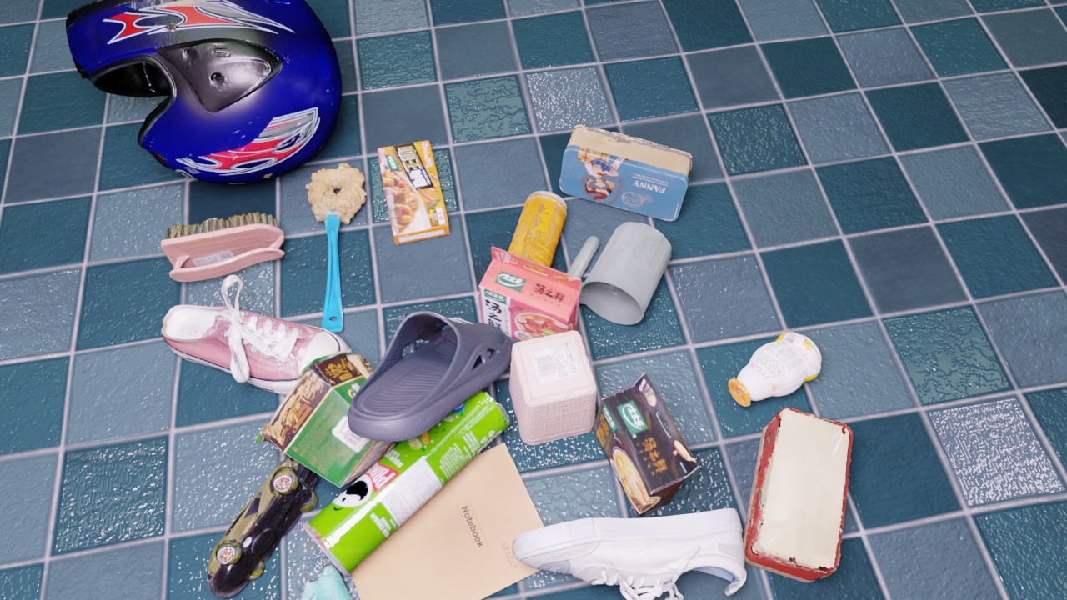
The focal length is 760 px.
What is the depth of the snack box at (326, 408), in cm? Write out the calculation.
Edges: (367, 360), (295, 461)
True size across the line of sight ≈ 13.4 cm
Size in the image = √((367 − 295)² + (461 − 360)²) = 124 px
Distance from the camera = focal length × true size / size in the image = 760 × 13.4 / 124 = 82.1 cm
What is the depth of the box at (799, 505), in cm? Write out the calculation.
Edges: (808, 413), (788, 577)
True size across the line of sight ≈ 17.8 cm
Size in the image = √((808 − 788)² + (577 − 413)²) = 165 px
Distance from the camera = focal length × true size / size in the image = 760 × 17.8 / 165 = 82.0 cm
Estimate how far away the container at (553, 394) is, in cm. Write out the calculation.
Edges: (541, 337), (564, 438)
True size across the line of sight ≈ 11.7 cm
Size in the image = √((564 − 541)² + (438 − 337)²) = 104 px
Distance from the camera = focal length × true size / size in the image = 760 × 11.7 / 104 = 85.5 cm
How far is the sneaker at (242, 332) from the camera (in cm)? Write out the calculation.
Edges: (162, 326), (348, 348)
True size across the line of sight ≈ 22.1 cm
Size in the image = √((348 − 162)² + (348 − 326)²) = 187 px
Distance from the camera = focal length × true size / size in the image = 760 × 22.1 / 187 = 89.8 cm
